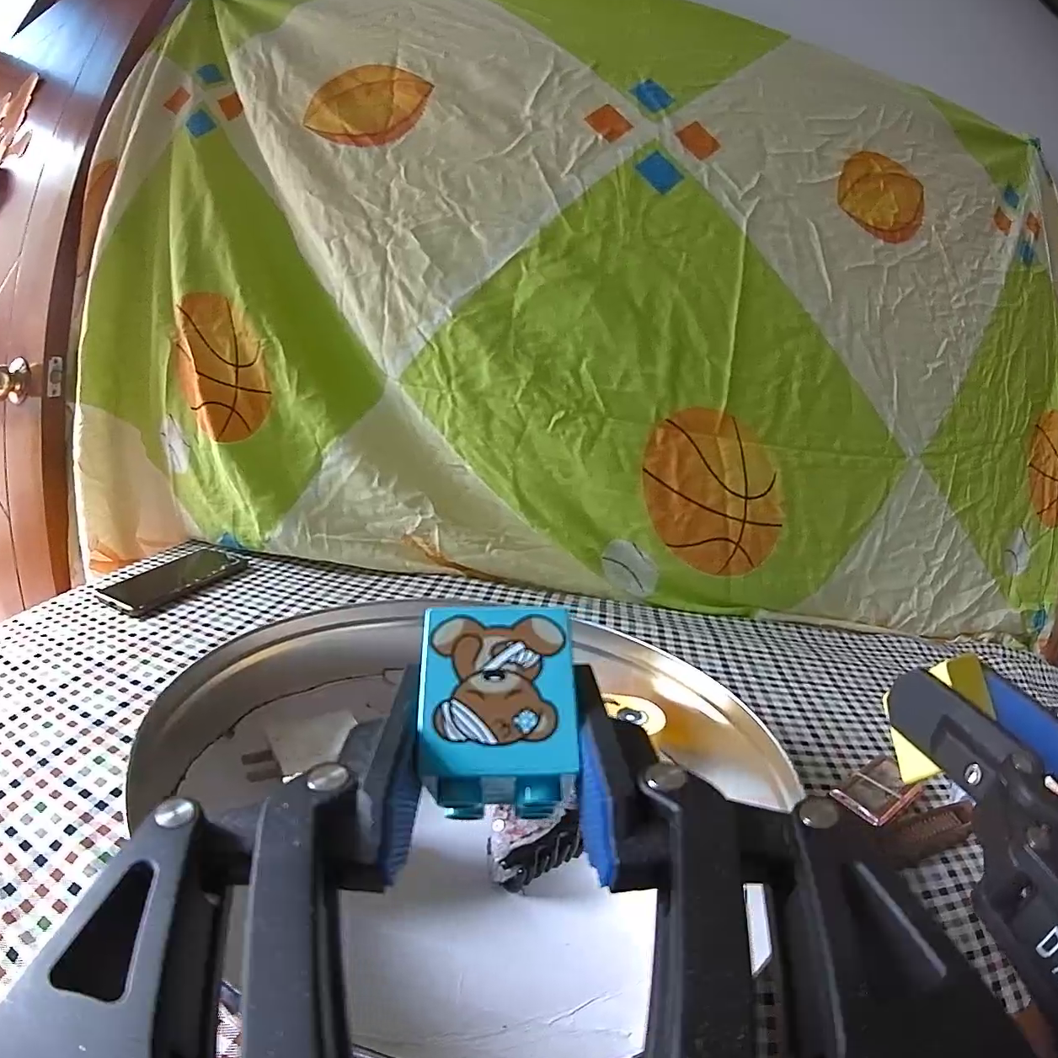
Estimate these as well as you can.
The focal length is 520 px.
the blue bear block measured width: 1.2 in
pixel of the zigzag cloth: not in this picture
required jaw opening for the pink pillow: pink pillow not visible
